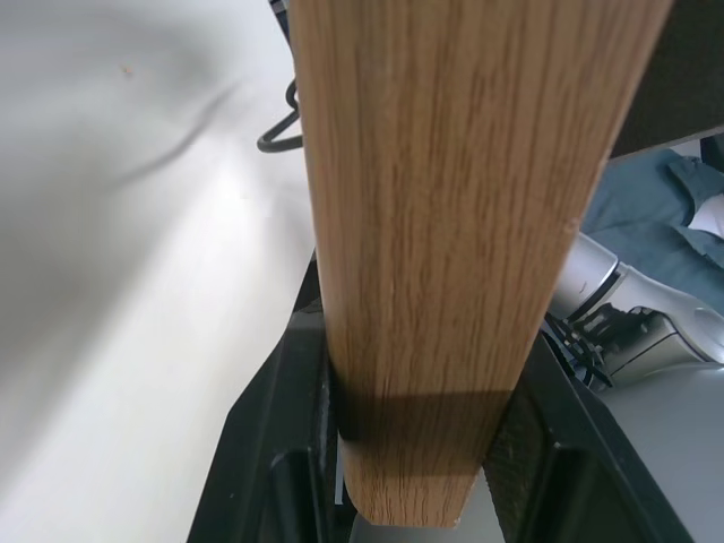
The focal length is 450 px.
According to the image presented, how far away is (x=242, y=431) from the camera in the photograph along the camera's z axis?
0.201ft

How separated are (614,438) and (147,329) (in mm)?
208

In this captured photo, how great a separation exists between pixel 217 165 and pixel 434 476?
26.9 centimetres

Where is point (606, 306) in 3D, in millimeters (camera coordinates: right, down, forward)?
(188, 25, 341)

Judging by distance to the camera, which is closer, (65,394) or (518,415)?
(518,415)

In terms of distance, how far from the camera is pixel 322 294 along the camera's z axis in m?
0.064

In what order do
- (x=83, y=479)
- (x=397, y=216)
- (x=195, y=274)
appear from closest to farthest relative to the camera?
1. (x=397, y=216)
2. (x=83, y=479)
3. (x=195, y=274)

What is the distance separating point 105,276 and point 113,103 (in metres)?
0.099

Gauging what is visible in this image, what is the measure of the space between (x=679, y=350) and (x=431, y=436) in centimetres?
32.2

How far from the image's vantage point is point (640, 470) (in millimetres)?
60

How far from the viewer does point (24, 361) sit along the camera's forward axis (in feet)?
0.525

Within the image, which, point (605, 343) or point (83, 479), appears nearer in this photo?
point (83, 479)

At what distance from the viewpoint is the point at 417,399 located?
0.232 feet

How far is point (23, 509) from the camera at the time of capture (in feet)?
0.487

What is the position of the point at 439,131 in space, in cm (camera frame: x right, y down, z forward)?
(0.9, -1.6, 5.1)

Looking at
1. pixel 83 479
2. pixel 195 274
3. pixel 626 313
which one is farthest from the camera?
pixel 626 313

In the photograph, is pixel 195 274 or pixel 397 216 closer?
pixel 397 216

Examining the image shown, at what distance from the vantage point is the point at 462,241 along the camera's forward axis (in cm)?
5.6

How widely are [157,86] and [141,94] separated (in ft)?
0.055

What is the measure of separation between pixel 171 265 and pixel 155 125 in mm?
86

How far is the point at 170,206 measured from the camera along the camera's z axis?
25.3cm

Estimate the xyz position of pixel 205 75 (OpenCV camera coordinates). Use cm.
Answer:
(-11.2, -14.2, 31.6)

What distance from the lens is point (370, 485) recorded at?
0.095m
